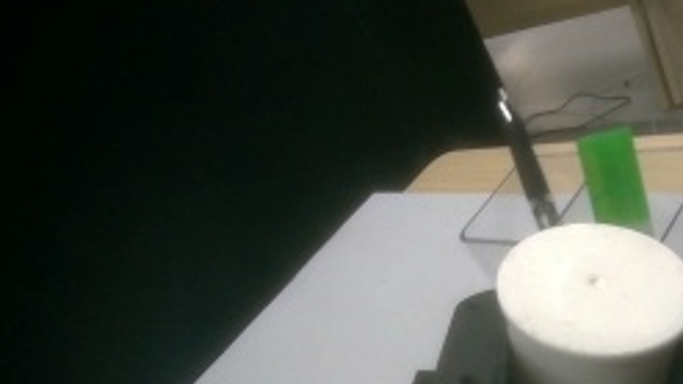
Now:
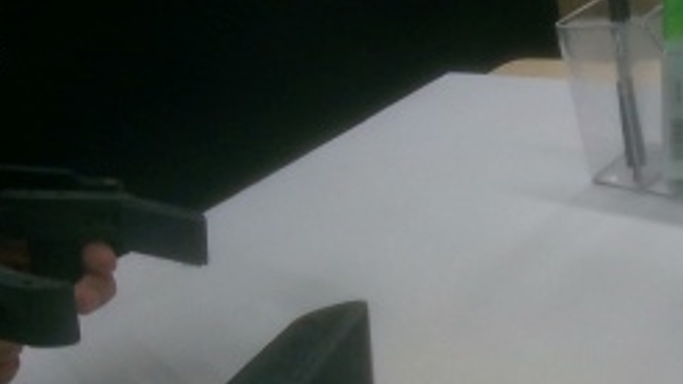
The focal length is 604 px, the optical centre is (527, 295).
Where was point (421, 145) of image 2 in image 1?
[355, 313]
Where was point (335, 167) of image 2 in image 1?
[267, 356]
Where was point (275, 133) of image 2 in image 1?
[216, 250]
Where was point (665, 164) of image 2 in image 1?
hidden
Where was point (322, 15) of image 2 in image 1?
[235, 114]
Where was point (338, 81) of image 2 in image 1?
[270, 176]
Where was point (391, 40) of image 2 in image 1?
[315, 117]
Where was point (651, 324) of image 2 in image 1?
out of view
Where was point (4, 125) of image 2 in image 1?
out of view
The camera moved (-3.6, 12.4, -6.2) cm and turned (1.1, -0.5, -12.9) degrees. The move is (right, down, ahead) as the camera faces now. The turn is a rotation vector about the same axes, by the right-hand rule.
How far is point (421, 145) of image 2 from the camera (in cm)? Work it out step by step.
Same point in image 1: (355, 313)
Lens distortion: small
With the camera's turn undone = (355, 313) rotated by (-1.1, 0.5, 12.9) degrees = (360, 286)
Parallax in y = 286 - 145 = 141 px
Pixels from centre = 286 - 295 = -9 px
Depth = (focal length × move down - pixels from centre × move ahead) / parallax = (604 × 12.4 - (-9) × (-6.2)) / 141 = (7489.6 - 55.8) / 141 = 7433.8 / 141 = 52.7 cm
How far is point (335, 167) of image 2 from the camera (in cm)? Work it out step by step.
Same point in image 1: (267, 356)
Lens distortion: small
With the camera's turn undone = (267, 356) rotated by (-1.1, 0.5, 12.9) degrees = (265, 308)
Parallax in y = 308 - 167 = 141 px
Pixels from centre = 308 - 295 = 13 px
Depth = (focal length × move down - pixels from centre × move ahead) / parallax = (604 × 12.4 - 13 × (-6.2)) / 141 = (7489.6 - (-80.6)) / 141 = 7570.2 / 141 = 53.7 cm
